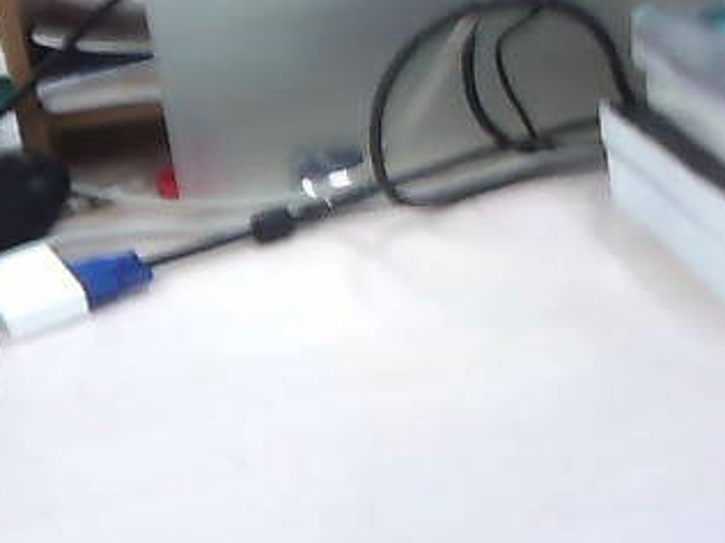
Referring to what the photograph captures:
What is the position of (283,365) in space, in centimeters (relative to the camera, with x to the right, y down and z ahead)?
(-3.4, 4.0, 44.4)

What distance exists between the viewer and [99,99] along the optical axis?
1.979ft

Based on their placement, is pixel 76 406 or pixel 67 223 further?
pixel 67 223

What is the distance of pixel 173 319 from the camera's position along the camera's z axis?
1.590 ft

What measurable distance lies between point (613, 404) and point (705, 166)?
13.4 cm

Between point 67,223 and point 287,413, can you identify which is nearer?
point 287,413

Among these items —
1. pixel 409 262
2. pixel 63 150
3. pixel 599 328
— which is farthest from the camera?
pixel 63 150

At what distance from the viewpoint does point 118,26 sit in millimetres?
595

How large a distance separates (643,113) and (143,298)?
26.8cm

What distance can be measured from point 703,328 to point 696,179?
68 mm

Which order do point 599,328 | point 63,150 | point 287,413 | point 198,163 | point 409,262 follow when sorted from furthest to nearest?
point 63,150 → point 198,163 → point 409,262 → point 599,328 → point 287,413

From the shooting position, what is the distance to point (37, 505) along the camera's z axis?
14.75 inches

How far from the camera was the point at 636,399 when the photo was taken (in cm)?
40.4

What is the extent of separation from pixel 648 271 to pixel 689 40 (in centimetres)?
10.6

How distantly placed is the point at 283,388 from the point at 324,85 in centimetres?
20.3

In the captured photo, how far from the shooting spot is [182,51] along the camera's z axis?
543mm

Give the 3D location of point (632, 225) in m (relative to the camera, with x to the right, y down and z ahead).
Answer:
(0.136, -0.023, 0.532)

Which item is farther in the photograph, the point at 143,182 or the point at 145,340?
the point at 143,182

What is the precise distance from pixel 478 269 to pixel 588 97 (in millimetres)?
150

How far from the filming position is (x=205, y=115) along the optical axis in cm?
56.1

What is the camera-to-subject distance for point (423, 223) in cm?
55.5

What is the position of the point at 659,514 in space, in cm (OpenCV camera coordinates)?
(9.7, 8.0, 34.9)

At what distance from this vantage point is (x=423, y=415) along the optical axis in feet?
1.33
